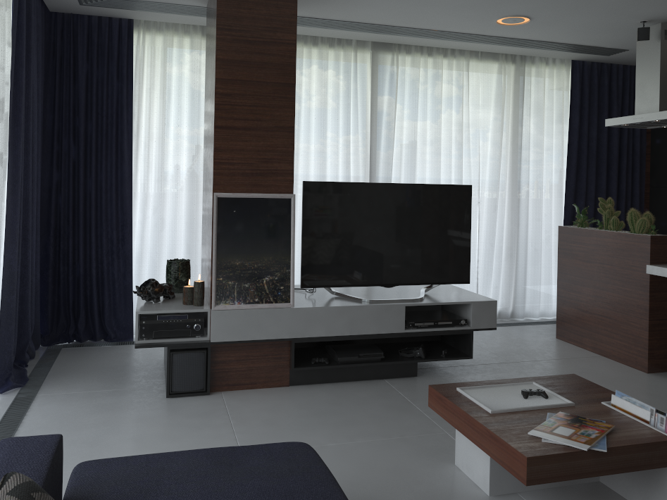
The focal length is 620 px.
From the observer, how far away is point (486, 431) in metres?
2.48

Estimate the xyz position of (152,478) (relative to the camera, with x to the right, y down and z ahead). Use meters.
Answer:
(-0.58, 0.73, 2.08)

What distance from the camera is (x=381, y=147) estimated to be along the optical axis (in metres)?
5.61

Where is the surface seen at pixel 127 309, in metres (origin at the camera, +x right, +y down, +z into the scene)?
(-1.64, 0.47, 5.06)

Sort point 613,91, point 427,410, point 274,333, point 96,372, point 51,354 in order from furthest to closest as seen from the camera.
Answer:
point 613,91, point 51,354, point 96,372, point 274,333, point 427,410

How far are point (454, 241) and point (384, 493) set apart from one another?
2.11m

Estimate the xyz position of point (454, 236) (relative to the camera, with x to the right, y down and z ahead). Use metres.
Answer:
(0.85, -0.09, 4.39)

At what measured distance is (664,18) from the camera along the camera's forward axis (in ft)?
14.5

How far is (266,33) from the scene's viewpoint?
12.2 ft

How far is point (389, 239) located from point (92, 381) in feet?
6.91

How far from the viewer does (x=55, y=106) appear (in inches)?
185

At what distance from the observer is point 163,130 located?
16.5ft

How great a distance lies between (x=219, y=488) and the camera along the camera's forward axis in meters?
2.00

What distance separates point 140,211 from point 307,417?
247cm

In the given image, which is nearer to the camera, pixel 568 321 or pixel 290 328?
pixel 290 328

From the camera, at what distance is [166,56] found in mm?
4963

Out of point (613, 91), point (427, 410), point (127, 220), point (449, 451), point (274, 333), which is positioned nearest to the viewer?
point (449, 451)

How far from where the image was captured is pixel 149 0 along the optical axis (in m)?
4.27

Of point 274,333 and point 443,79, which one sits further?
point 443,79

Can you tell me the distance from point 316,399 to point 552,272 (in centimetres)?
340

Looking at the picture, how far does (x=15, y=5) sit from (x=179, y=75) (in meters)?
1.54

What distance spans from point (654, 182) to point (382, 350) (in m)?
3.69

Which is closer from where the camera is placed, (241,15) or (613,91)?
(241,15)
